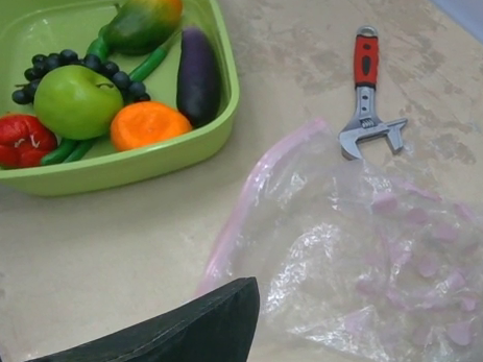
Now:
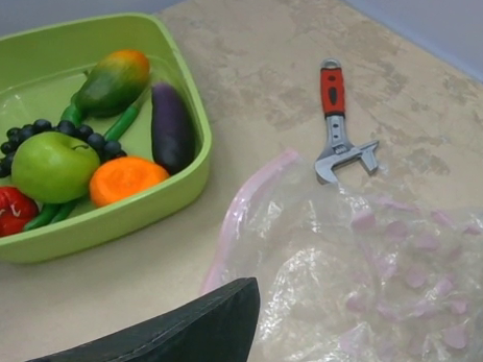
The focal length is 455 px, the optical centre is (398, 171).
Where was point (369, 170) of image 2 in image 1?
[394, 149]
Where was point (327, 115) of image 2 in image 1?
[357, 85]
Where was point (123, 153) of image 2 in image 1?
[147, 97]
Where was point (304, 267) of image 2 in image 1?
[319, 243]
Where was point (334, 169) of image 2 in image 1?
[358, 143]
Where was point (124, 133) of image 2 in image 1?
[150, 74]
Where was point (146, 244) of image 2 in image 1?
[161, 193]
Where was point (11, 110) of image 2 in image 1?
[38, 34]
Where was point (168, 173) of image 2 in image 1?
[191, 125]
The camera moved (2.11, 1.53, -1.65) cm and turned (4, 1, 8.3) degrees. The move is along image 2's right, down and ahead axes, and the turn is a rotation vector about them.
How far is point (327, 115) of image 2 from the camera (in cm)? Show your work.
In image 1: (357, 85)
Lens distortion: small
With the camera's turn undone = (357, 85) rotated by (-4, -1, -8.3) degrees = (340, 125)
Parallax in x = 340 - 327 = 13 px
Pixels from centre = 340 - 398 = -58 px
Depth = (focal length * move right - pixels from centre * move ahead) / parallax = (455 * 2.11 - (-58) * (-1.65)) / 13 = (960.05 - 95.7) / 13 = 864.35 / 13 = 66.5 cm
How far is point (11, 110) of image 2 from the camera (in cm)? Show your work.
In image 1: (38, 34)
Lens distortion: too large to triangulate
Depth by eye: about 62.4 cm
